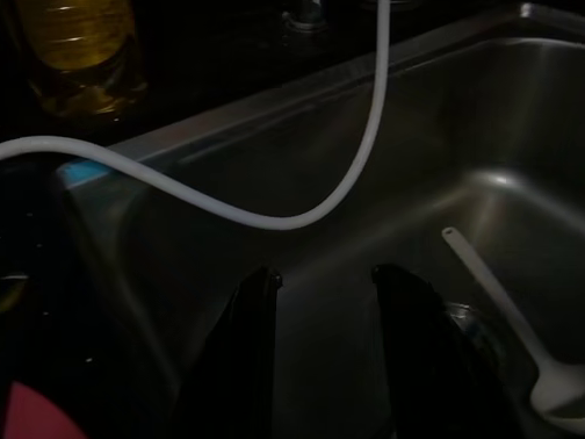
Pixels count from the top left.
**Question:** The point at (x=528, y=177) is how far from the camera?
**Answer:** Maybe 21.7 inches.

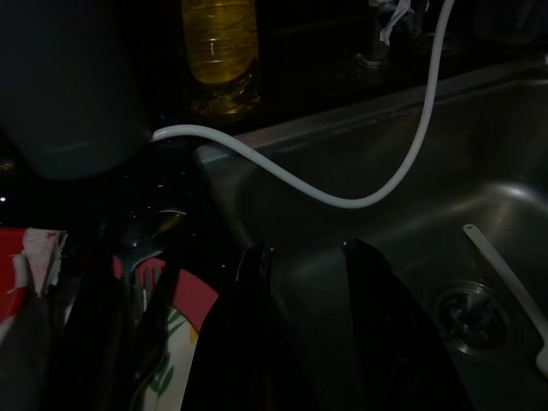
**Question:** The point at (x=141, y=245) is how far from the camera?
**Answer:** Maybe 8.0 inches.

